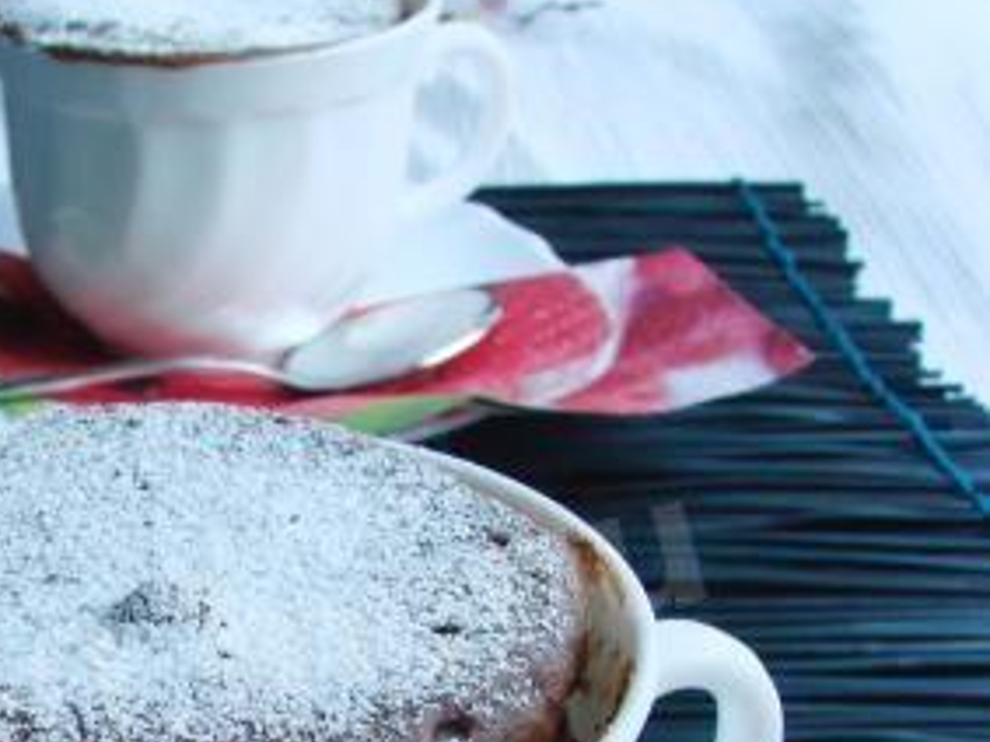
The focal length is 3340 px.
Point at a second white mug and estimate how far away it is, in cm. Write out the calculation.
Location: (239, 173)
Endpoints: (22, 222), (505, 103)
Size in the image = √((505 − 22)² + (222 − 103)²) = 497 px
Actual size ≈ 8.5 cm
Distance = focal length × actual size ÷ size in the image = 3340 × 8.5 ÷ 497 = 57.1 cm
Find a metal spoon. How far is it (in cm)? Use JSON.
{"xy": [295, 369], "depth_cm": 57.8}
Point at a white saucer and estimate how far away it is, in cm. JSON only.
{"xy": [393, 278], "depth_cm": 61.2}
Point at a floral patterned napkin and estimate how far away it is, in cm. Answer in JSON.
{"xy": [519, 362], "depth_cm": 57.3}
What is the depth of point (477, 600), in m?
0.40
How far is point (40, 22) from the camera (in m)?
0.56
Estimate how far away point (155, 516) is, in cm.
40.6
